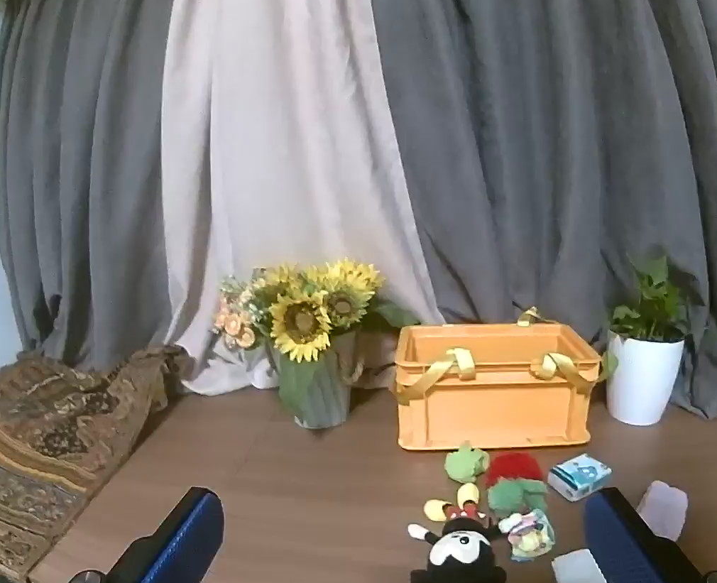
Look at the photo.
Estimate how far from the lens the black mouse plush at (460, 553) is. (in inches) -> roughly 13.2 in
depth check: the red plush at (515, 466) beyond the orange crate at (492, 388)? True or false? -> false
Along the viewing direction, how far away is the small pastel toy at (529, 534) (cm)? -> roughly 36.1 cm
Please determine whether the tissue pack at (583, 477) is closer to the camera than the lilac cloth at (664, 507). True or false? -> false
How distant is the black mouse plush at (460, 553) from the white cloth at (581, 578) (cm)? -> roughly 13.5 cm
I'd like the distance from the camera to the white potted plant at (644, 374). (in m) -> roughly 0.570 m
